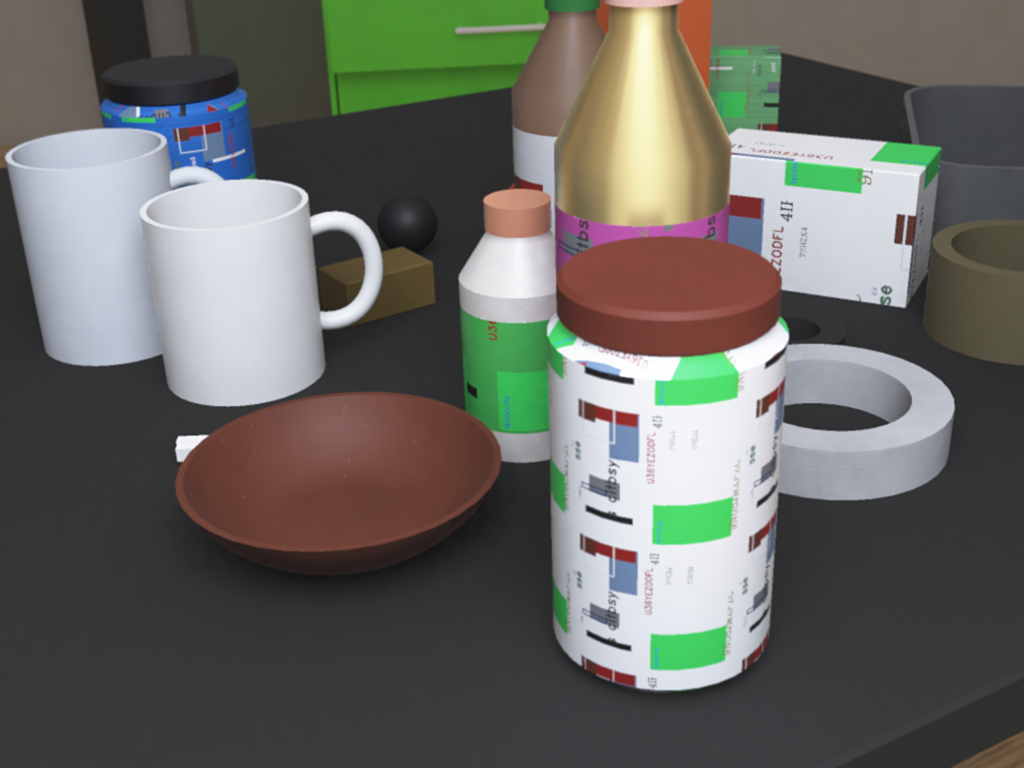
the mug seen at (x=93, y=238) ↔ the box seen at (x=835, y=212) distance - 41.3 centimetres.
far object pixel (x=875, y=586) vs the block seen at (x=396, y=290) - The block seen at (x=396, y=290).
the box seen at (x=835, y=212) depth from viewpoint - 74.6 centimetres.
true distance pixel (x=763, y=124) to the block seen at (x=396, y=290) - 35.9 centimetres.
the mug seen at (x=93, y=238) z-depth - 68.3 centimetres.
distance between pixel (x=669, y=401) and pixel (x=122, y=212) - 39.8 centimetres.
